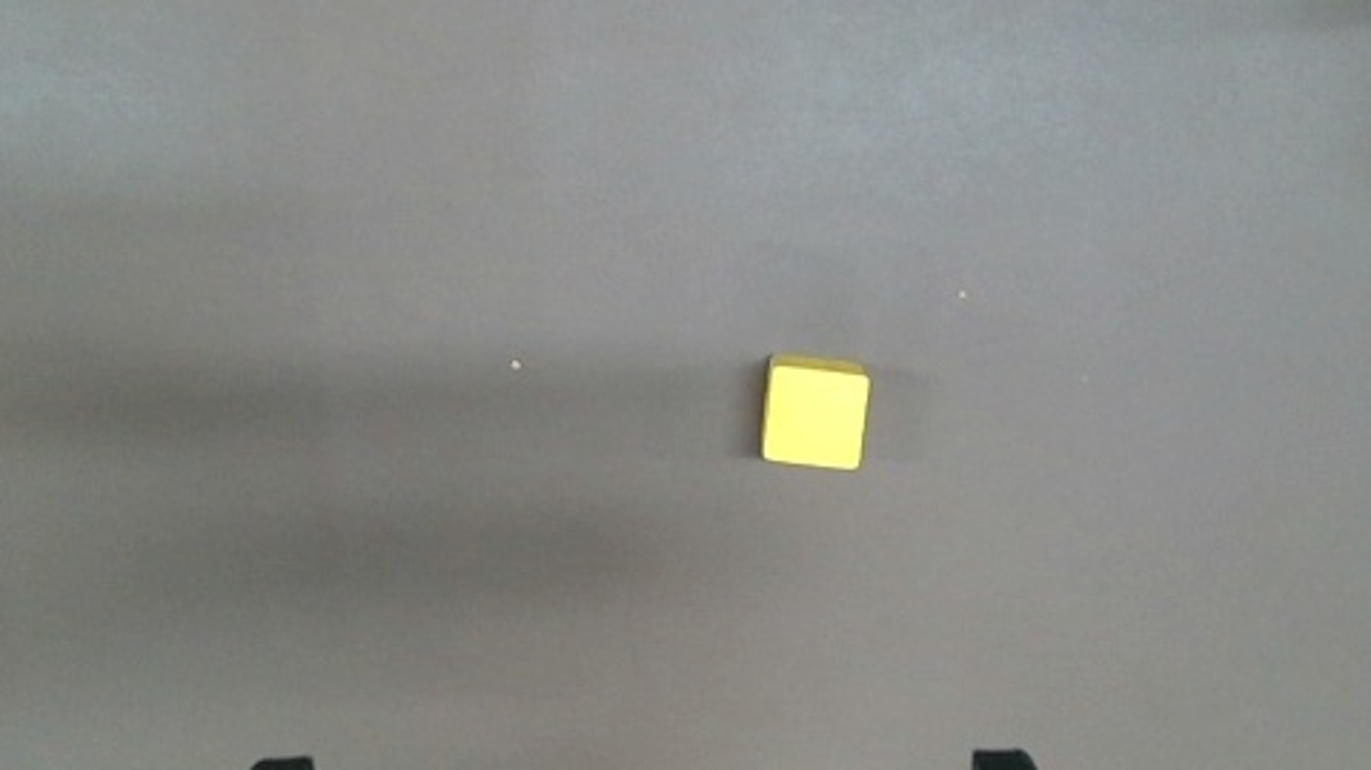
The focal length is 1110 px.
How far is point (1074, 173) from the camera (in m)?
0.59
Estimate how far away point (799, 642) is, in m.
0.64
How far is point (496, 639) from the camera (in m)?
0.64
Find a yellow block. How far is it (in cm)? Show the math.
Pixel: (817, 396)
Endpoints: (809, 466), (821, 360)
Span in the image = √((821 - 809)² + (466 - 360)²) = 107 px
True span ≈ 5.5 cm
Depth = focal length · true span / span in the image = 1110 · 5.5 / 107 = 57.1 cm
